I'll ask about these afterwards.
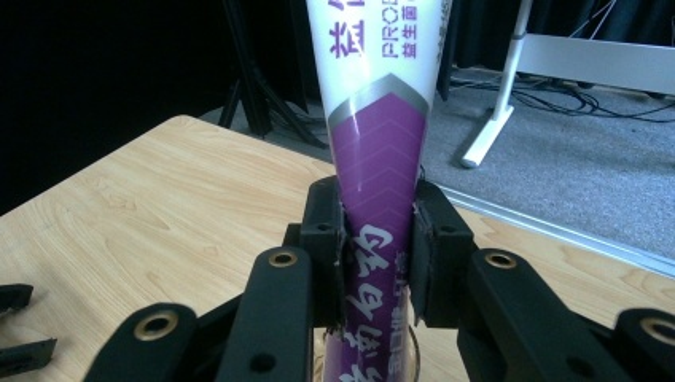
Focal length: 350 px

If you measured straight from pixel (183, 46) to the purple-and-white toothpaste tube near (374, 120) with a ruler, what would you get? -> 1465 millimeters
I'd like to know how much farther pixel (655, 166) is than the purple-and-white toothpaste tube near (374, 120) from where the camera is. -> 1212 millimeters
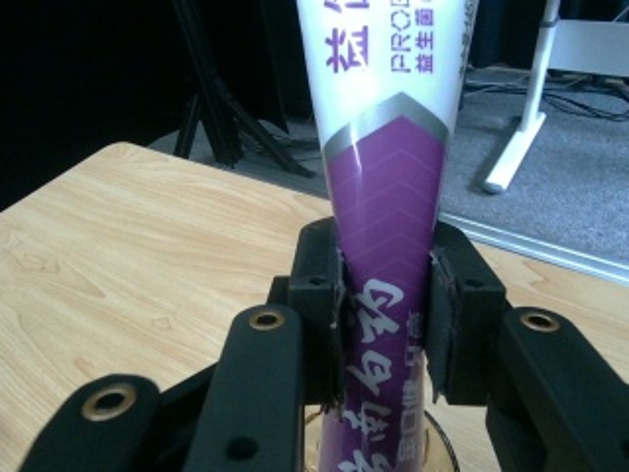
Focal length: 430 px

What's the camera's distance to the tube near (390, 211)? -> 82 millimeters
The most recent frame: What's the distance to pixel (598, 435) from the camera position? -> 48 millimeters
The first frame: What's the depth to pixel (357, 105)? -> 80 millimeters
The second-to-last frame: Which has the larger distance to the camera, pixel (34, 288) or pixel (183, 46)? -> pixel (183, 46)
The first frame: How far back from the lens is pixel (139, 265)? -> 383 millimeters
